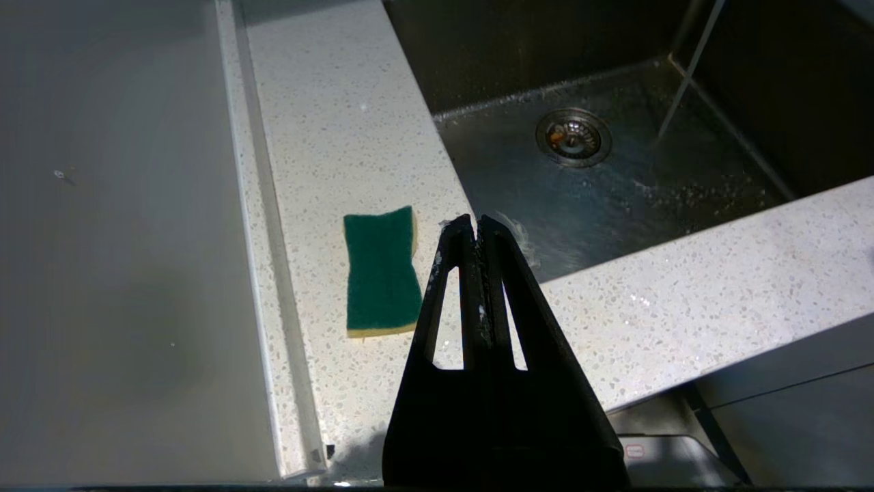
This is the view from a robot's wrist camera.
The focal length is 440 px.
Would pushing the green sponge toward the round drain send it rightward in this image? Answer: yes
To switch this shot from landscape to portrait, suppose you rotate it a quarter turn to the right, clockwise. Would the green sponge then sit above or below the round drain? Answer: above
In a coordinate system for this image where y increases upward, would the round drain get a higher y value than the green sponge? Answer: yes
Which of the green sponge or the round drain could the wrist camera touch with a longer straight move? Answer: the round drain
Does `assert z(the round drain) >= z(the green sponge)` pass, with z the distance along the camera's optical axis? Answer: yes
